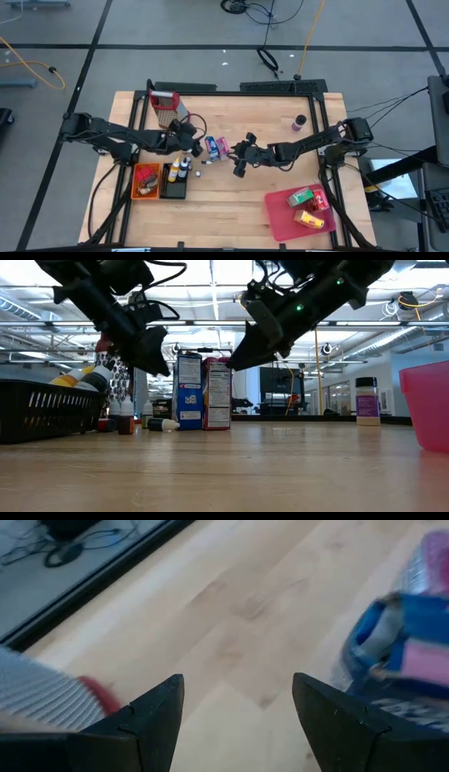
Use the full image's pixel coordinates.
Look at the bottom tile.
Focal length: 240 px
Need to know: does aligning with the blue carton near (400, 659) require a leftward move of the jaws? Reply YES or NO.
NO
